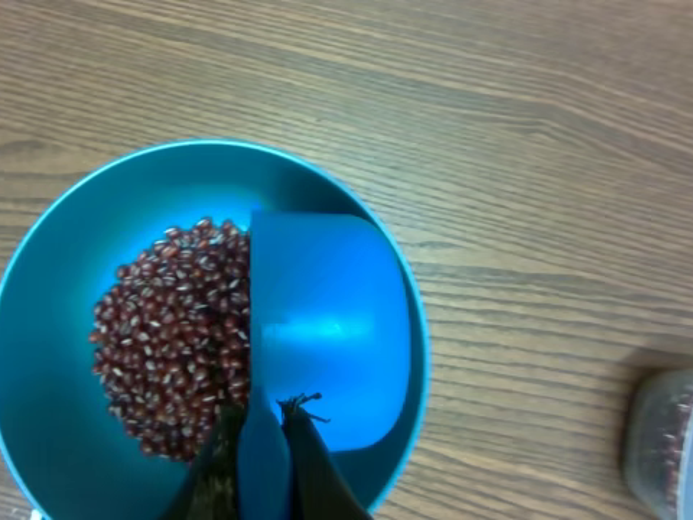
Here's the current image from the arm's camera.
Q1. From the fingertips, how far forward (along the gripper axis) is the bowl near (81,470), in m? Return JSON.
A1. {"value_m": 0.069}

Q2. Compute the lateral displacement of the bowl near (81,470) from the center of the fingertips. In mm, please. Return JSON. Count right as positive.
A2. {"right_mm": -83}

